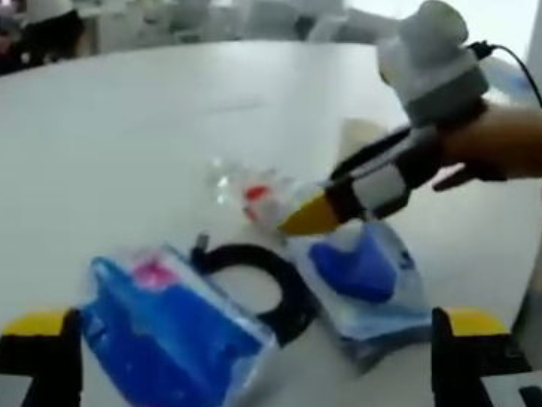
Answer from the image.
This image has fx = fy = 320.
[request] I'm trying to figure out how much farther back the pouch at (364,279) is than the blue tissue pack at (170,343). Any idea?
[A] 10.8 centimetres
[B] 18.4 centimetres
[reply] A
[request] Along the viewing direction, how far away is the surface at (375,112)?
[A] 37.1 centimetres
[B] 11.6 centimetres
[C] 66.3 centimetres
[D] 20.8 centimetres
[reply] C
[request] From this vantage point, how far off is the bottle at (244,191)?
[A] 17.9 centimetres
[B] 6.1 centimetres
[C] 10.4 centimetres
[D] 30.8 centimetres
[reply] D
